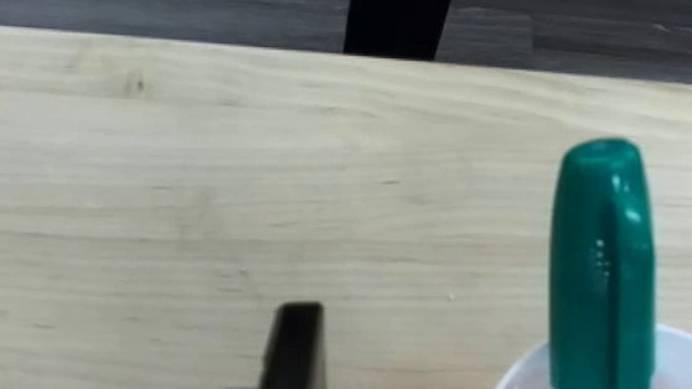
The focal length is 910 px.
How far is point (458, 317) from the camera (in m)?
0.277
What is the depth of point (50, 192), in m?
0.275
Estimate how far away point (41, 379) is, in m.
0.251
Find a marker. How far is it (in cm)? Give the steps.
Location: (603, 280)
Edges: (550, 335), (655, 335)
Apparent span = 655 - 550 = 105 px
True span ≈ 2.0 cm
Distance from the camera = focal length · true span / apparent span = 910 · 2.0 / 105 = 17.3 cm
